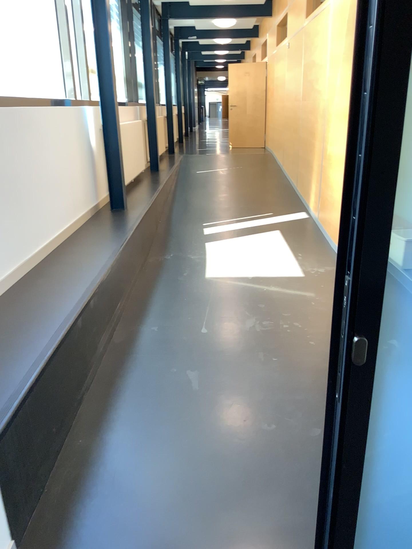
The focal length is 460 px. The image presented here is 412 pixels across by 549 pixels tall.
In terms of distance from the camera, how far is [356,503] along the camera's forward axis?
120cm

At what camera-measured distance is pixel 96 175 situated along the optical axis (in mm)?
4730

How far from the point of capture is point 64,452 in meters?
2.12

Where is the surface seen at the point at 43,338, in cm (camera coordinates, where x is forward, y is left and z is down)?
(217, 77, 33)

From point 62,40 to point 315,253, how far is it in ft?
10.4

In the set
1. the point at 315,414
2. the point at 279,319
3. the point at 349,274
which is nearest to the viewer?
the point at 349,274

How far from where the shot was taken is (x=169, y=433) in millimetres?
2242

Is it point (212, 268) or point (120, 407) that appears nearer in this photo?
point (120, 407)

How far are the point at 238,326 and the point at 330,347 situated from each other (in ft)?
7.27

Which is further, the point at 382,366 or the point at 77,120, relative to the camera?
the point at 77,120

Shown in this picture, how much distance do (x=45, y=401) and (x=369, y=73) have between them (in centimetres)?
173

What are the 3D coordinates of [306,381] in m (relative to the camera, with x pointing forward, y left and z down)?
(2.64, -0.59, 0.66)

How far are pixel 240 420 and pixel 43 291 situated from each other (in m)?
1.37

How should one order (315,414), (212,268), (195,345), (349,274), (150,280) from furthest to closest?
(212,268) → (150,280) → (195,345) → (315,414) → (349,274)

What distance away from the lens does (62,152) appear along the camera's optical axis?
12.4 ft

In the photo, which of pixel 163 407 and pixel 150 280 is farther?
pixel 150 280

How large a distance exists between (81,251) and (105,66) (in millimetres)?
2125

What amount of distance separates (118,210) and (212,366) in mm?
2569

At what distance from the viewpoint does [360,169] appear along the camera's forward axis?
0.91 m

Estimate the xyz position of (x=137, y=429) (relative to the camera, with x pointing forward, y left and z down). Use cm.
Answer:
(228, 34, 80)

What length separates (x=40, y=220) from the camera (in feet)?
10.8

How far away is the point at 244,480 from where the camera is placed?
1.95 m

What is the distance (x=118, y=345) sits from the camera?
308 centimetres
